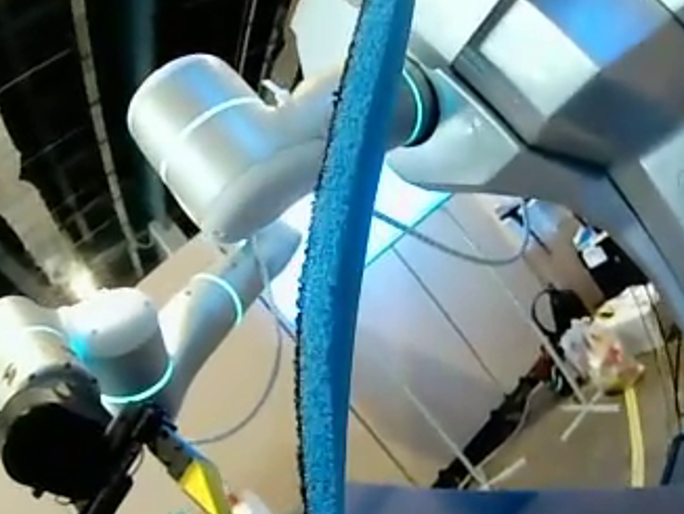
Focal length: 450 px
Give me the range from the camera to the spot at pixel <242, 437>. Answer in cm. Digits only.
197
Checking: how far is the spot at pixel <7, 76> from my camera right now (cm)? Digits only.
333
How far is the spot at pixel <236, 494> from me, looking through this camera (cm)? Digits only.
183
